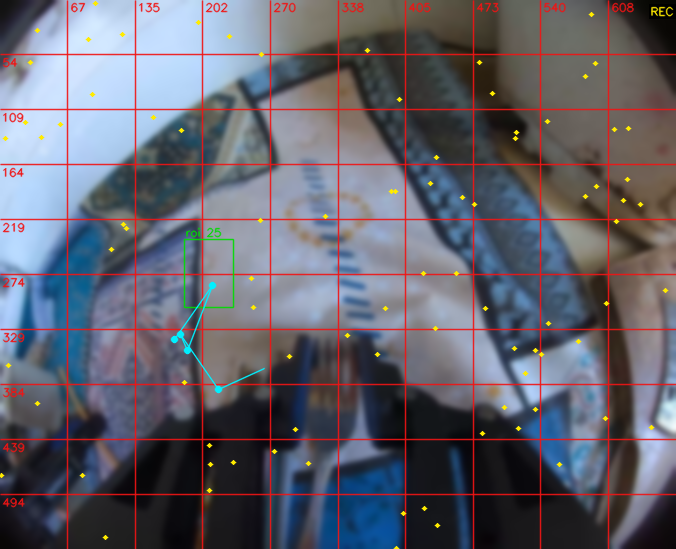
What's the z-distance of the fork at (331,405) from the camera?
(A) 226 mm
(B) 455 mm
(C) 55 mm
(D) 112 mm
(D) 112 mm
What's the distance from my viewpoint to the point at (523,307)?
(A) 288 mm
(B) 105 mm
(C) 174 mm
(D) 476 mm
(B) 105 mm
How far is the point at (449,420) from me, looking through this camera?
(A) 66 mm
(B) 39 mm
(A) 66 mm
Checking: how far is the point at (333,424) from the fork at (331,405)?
10 mm.
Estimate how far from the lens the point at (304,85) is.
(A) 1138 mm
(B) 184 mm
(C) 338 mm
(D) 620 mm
(B) 184 mm
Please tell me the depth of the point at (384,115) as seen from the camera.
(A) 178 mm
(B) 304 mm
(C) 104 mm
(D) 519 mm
(A) 178 mm
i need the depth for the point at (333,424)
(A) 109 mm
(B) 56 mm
(A) 109 mm
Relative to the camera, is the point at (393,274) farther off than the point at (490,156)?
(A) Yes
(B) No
(B) No
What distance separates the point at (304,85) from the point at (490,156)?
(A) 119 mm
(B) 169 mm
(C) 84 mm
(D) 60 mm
(B) 169 mm
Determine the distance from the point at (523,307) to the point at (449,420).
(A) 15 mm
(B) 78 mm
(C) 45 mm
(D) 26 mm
(B) 78 mm
